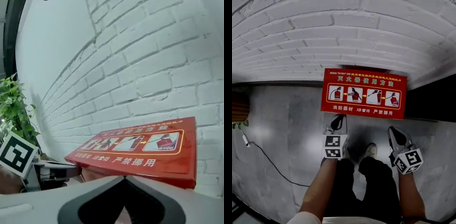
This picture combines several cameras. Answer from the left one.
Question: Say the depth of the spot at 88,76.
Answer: 495 millimetres.

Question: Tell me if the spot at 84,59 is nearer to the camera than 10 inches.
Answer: No.

